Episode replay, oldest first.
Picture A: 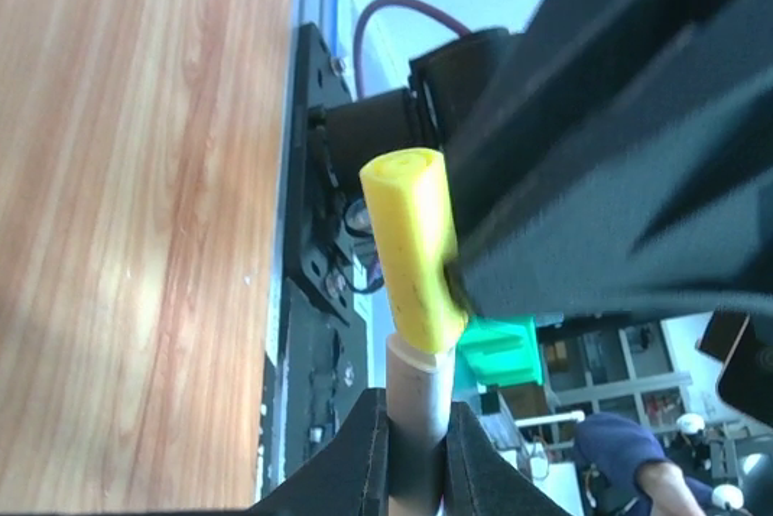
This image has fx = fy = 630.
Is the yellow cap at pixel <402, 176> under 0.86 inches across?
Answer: Yes.
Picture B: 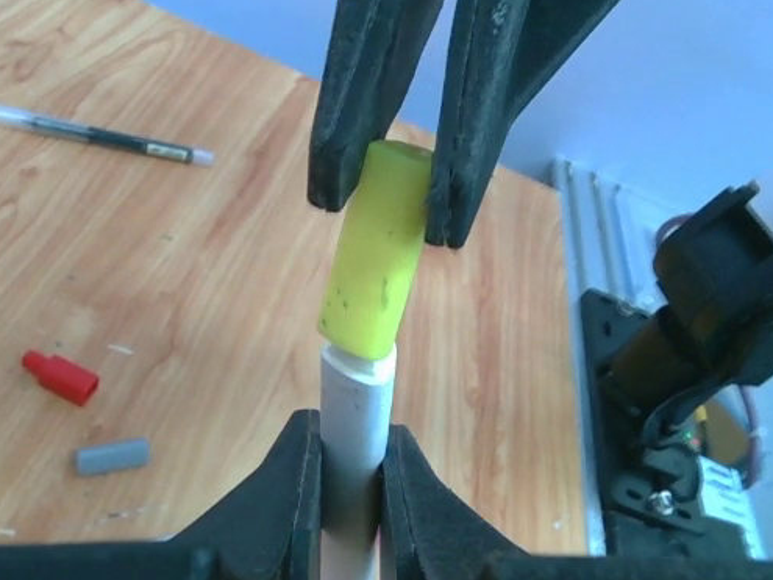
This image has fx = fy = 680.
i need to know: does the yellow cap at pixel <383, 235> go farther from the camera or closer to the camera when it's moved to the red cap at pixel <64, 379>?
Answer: farther
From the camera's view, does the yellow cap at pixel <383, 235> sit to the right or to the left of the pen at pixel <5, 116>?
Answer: right
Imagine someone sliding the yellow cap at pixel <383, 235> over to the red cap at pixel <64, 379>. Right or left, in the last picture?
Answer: left
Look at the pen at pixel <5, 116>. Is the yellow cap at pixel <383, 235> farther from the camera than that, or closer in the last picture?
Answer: closer
